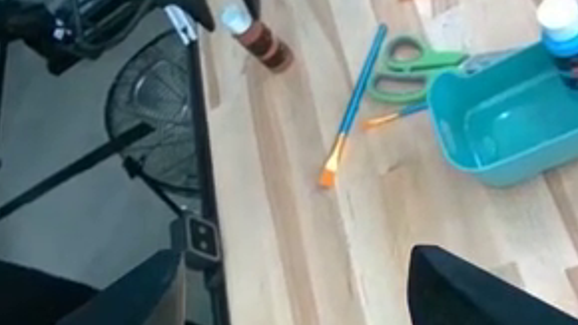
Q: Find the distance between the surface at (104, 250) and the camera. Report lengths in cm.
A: It's about 208.5 cm away.
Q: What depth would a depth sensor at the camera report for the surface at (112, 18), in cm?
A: About 97.7 cm.
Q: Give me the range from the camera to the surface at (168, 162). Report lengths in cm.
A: 168.3 cm, roughly.
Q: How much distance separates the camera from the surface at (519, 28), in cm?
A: The surface at (519, 28) sits about 60.0 cm away.
